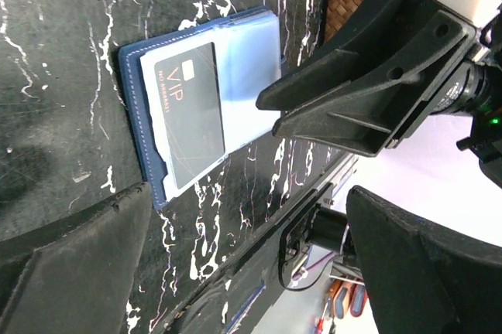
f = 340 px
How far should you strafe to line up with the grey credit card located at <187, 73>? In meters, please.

left: 0.04 meters

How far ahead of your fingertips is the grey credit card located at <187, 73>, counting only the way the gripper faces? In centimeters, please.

8 centimeters

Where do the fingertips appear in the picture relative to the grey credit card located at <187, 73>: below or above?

below

